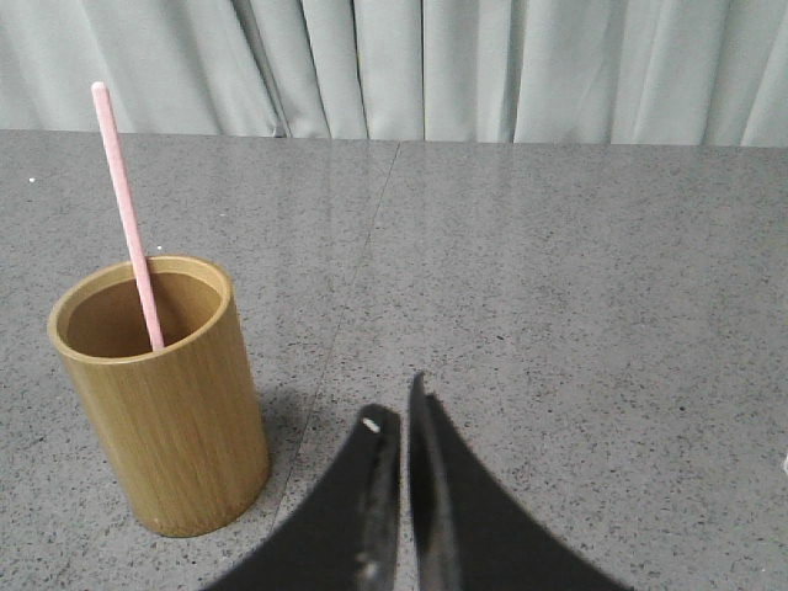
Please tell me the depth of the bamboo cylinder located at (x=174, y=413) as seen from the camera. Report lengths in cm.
27.6 cm
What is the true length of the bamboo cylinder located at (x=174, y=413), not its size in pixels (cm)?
15.0 cm
